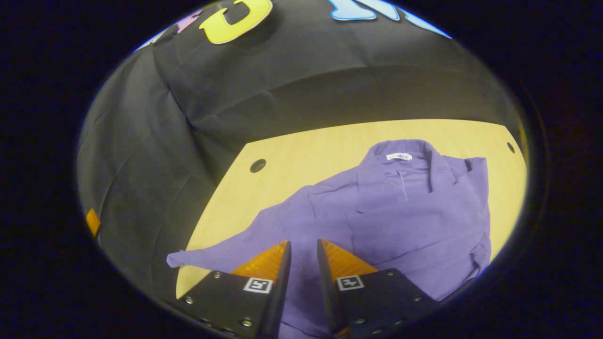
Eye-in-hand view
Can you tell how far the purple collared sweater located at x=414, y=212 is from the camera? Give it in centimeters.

16.7 cm

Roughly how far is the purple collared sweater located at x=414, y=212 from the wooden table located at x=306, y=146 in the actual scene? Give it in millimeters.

339 mm

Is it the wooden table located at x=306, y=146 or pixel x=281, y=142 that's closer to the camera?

the wooden table located at x=306, y=146

